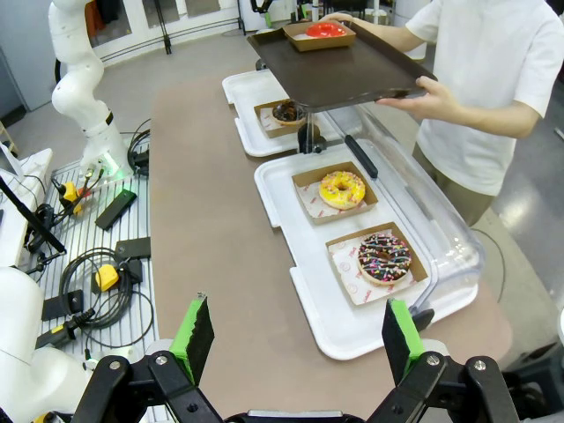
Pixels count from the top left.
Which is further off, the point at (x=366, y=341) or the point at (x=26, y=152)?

point at (x=26, y=152)

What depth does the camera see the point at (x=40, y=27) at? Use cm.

248.4

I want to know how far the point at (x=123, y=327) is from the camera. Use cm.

66.9

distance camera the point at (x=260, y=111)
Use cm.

86.5

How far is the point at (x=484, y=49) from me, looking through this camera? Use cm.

53.3

